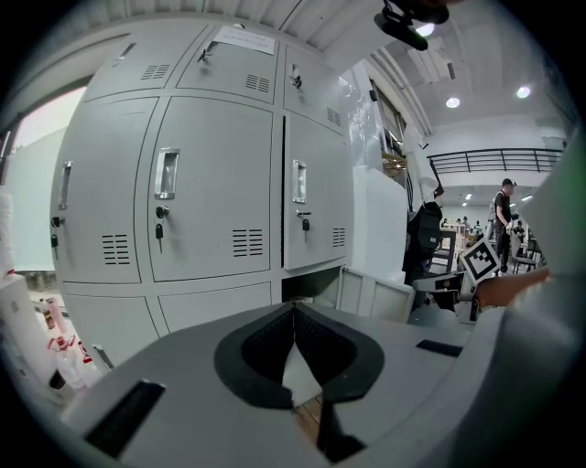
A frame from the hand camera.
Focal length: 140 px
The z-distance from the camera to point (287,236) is 32.6 centimetres.
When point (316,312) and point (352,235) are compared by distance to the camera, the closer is point (316,312).
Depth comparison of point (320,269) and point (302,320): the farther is point (320,269).
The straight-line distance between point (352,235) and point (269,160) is 38.0 centimetres.
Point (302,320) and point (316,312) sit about 1.2 centimetres from each other.
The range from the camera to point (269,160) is 31.1 centimetres.
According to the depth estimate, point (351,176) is 46.5 centimetres from the camera.
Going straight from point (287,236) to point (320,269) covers 17.1 centimetres.
